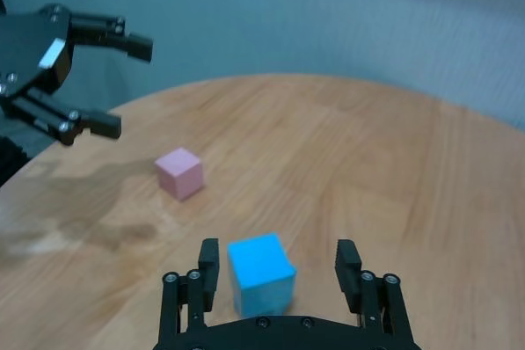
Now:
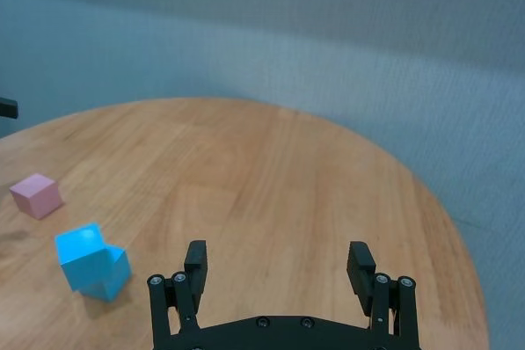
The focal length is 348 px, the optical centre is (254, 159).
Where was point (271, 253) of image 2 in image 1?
[472, 303]
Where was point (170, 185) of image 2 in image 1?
[323, 183]
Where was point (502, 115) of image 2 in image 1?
out of view
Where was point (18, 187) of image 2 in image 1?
[164, 163]
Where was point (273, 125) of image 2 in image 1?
[437, 122]
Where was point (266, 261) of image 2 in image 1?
[469, 314]
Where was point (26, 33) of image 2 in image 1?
out of view
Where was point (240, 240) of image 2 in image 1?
[425, 274]
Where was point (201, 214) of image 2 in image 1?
[368, 227]
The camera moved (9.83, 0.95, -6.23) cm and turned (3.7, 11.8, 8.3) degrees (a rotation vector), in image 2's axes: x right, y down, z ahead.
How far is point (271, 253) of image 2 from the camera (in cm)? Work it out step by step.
Same point in image 1: (472, 303)
Lens distortion: small
Corrected for the turn = (472, 303) rotated by (-3.7, -11.8, -8.3) degrees = (404, 288)
Shift in x = 404 - 271 = 133 px
Pixels from centre = 404 - 254 = 150 px
Depth = (focal length · move right - pixels from centre · move ahead) / shift = (348 · 9.83 - 150 · (-6.23)) / 133 = (3420.84 - (-934.5)) / 133 = 4355.34 / 133 = 32.7 cm
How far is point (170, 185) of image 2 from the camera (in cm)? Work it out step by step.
Same point in image 1: (323, 183)
Lens distortion: small
Corrected for the turn = (323, 183) rotated by (-3.7, -11.8, -8.3) degrees = (255, 200)
Shift in x = 255 - 170 = 85 px
Pixels from centre = 255 - 254 = 1 px
Depth = (focal length · move right - pixels from centre · move ahead) / shift = (348 · 9.83 - 1 · (-6.23)) / 85 = (3420.84 - (-6.23)) / 85 = 3427.07 / 85 = 40.3 cm
